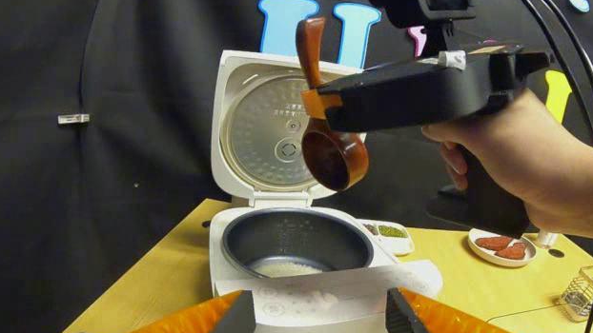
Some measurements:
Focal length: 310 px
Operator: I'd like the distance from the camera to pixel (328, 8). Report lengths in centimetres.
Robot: 68.4 centimetres
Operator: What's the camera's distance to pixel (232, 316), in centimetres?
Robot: 12.1 centimetres
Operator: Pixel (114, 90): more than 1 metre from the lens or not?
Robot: No
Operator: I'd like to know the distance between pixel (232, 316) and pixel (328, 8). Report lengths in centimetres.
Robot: 78.9 centimetres
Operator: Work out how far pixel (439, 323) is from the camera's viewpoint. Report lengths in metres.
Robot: 0.103 metres
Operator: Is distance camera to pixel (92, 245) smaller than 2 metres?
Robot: Yes
